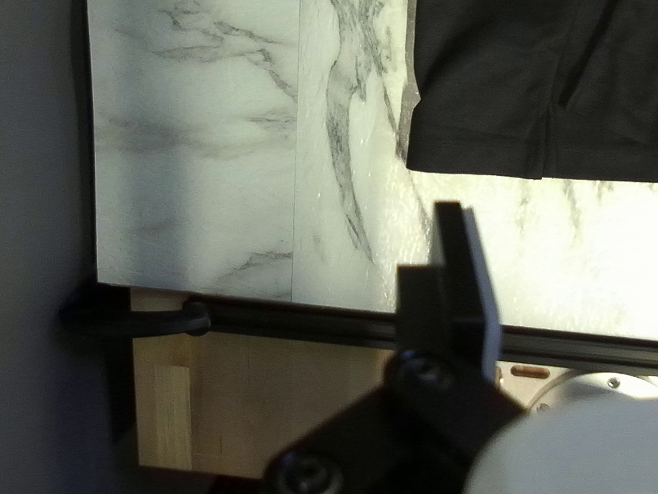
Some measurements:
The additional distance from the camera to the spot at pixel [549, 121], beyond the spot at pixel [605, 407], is 41.0 cm.
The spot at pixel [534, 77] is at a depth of 47.8 cm.
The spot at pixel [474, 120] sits 48.8 cm from the camera.
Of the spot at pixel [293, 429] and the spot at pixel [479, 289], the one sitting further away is the spot at pixel [293, 429].
